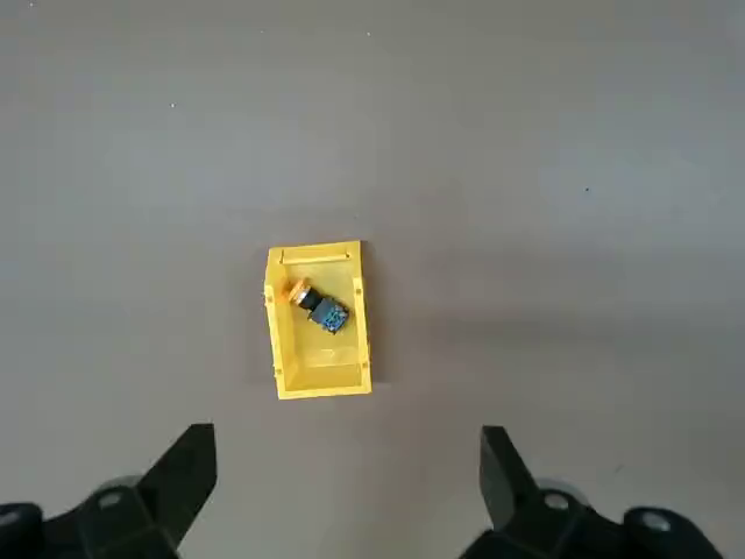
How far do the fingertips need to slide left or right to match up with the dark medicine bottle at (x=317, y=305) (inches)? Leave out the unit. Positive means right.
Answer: -3
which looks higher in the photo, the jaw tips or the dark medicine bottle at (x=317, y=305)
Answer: the dark medicine bottle at (x=317, y=305)
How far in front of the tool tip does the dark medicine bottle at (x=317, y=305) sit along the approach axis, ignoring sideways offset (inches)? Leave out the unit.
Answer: 17
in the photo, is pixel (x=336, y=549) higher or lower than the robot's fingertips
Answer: lower
